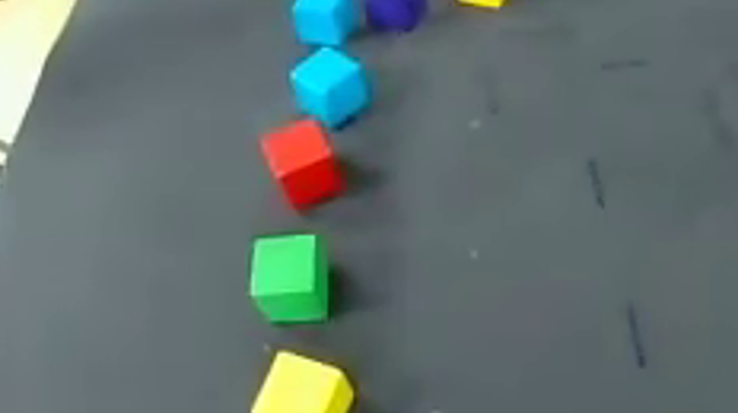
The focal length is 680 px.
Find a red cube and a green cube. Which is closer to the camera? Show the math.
Red cube: pixel (303, 163), depth ≈ 33.4 cm
Green cube: pixel (291, 262), depth ≈ 30.3 cm
Comparison: 30.3 < 33.4
Answer: green cube
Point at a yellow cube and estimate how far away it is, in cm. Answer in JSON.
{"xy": [303, 401], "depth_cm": 26.5}
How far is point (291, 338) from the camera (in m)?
0.32
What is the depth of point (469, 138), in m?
0.37
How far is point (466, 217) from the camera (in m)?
0.34
